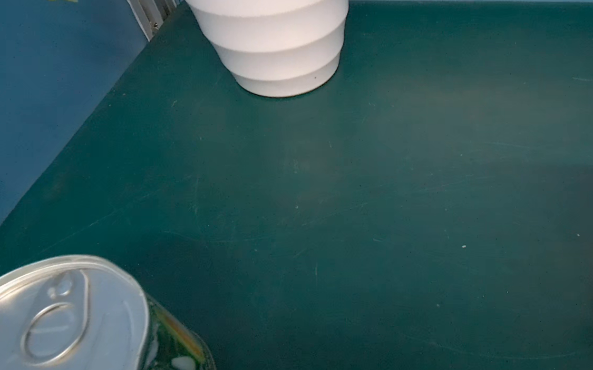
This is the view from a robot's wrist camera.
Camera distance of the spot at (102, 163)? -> Approximately 27.4 cm
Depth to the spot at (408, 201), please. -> Approximately 20.5 cm
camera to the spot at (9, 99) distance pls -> Approximately 30.3 cm
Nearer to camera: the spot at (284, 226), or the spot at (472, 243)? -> The spot at (472, 243)
